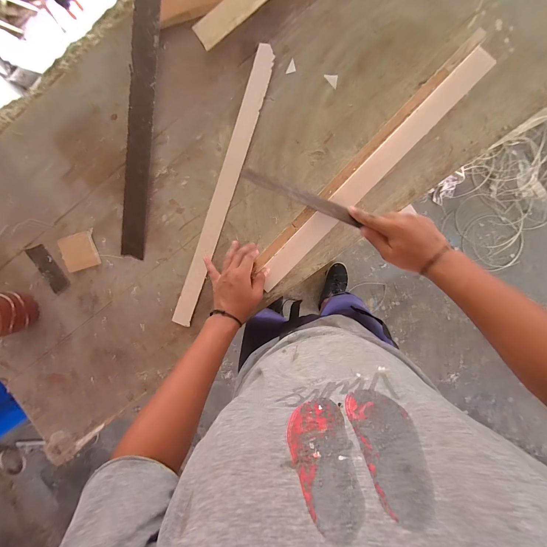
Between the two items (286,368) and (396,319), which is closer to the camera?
(286,368)

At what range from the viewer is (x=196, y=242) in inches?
21.15

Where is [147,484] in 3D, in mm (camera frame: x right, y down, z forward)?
(-126, 211, 265)

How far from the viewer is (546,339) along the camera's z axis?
0.986 feet

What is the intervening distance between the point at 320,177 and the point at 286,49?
9.44 inches

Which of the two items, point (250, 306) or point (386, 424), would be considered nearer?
point (386, 424)

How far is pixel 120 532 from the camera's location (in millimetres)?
221

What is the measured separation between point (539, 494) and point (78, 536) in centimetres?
34.2

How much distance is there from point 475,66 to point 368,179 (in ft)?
0.823

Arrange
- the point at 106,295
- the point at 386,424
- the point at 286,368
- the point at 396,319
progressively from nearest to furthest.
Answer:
the point at 386,424, the point at 286,368, the point at 106,295, the point at 396,319

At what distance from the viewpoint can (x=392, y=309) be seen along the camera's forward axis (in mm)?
1288

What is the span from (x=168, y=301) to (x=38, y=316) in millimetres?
290

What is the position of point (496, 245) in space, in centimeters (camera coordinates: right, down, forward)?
(104.1, -13.0, 123.9)

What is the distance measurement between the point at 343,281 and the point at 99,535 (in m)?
1.150

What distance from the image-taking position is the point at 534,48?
1.467 feet

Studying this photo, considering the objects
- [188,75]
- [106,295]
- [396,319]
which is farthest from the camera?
[396,319]

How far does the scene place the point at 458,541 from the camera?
14.5 cm

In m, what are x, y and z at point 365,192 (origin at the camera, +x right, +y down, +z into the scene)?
(0.169, -0.150, 0.488)

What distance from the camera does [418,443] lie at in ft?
0.656

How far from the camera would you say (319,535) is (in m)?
0.155

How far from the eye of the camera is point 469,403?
1315 millimetres

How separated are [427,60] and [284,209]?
0.364 meters

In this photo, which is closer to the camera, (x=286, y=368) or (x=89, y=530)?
(x=89, y=530)
